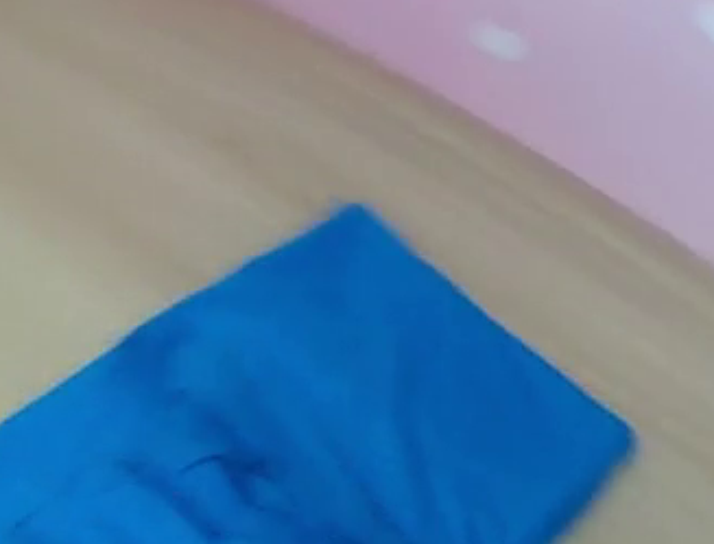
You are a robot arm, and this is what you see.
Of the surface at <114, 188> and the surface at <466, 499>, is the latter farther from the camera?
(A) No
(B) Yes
(A) No
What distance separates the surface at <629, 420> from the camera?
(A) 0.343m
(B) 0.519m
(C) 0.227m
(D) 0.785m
(B) 0.519m
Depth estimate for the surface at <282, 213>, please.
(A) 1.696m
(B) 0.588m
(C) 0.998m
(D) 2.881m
(B) 0.588m
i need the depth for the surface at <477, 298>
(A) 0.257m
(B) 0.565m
(B) 0.565m
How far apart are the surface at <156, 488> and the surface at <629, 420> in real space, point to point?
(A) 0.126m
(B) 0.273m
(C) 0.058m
(B) 0.273m
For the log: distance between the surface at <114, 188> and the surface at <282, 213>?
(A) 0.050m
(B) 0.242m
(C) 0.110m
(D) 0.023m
(C) 0.110m
